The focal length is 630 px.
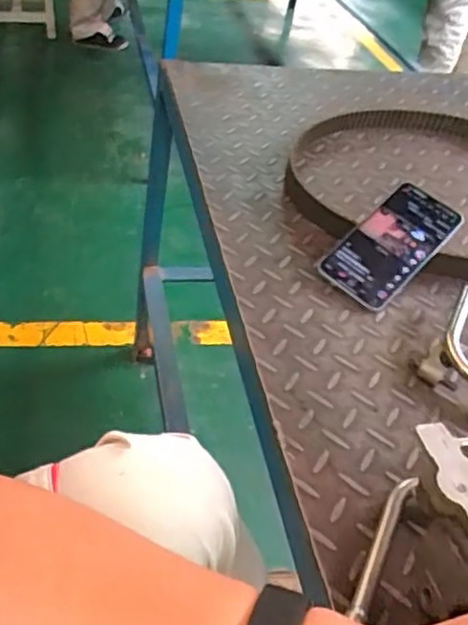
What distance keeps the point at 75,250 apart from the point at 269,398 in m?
1.22

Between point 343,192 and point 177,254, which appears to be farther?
point 177,254

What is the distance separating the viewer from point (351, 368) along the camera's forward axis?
0.57 metres

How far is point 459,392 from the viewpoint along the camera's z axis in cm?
56.8

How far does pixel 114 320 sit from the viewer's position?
1.46 m

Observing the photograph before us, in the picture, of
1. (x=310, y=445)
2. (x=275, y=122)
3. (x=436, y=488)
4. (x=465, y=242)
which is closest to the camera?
(x=436, y=488)

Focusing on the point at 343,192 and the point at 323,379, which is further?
the point at 343,192

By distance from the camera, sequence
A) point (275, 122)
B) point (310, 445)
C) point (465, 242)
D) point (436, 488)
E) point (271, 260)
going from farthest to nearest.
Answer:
point (275, 122) > point (465, 242) > point (271, 260) > point (310, 445) > point (436, 488)

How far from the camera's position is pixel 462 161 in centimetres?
83.0

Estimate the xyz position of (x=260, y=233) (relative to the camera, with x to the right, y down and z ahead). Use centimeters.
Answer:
(2.7, -8.7, 68.4)

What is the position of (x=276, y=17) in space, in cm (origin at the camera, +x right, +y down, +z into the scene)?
(17.1, -120.8, 252.1)

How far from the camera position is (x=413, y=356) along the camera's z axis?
0.58 metres

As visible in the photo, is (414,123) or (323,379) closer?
(323,379)

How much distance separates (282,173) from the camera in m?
0.77

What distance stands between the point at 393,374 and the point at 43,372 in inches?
37.42

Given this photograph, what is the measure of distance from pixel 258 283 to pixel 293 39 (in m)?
2.21

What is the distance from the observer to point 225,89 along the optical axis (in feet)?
2.90

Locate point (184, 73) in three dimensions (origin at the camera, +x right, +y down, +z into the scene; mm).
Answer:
(-73, -355, 903)

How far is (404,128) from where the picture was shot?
2.856 feet

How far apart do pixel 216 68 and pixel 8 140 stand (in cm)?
119.7

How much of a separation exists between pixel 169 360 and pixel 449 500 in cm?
79.9

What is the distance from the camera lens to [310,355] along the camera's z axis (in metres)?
0.57

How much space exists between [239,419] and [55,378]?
1.325 feet
